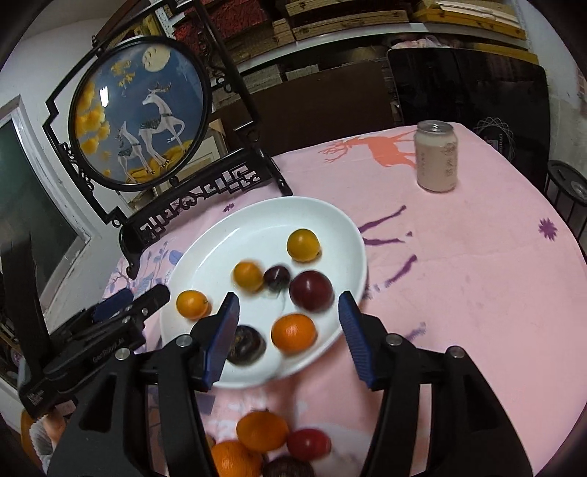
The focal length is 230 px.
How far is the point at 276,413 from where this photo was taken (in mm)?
154

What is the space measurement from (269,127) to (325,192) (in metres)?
0.824

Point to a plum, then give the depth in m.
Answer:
(311, 291), 0.193 m

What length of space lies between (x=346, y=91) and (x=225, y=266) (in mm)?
928

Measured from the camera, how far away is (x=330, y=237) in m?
0.263

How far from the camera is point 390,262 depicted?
0.224 meters

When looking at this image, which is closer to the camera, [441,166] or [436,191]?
[441,166]

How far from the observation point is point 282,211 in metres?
0.321

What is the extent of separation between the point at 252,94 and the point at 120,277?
956 millimetres

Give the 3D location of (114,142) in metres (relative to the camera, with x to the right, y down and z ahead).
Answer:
(-0.333, -0.184, 0.300)

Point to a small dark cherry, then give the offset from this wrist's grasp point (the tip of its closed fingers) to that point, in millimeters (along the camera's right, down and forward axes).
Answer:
(277, 278), offset (-15, 4, 102)

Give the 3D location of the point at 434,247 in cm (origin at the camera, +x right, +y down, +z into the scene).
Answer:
(15.9, 0.8, 21.3)

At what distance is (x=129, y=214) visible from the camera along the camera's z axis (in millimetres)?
1181

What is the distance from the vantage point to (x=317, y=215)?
0.287 metres

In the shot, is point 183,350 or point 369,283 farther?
point 369,283

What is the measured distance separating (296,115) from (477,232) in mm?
967

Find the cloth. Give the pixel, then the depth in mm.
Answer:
[459, 275], 179 mm

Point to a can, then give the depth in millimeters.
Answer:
(437,160), 233 millimeters

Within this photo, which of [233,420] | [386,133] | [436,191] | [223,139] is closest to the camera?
[233,420]

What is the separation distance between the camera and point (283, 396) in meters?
0.165

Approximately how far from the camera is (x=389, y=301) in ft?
0.644
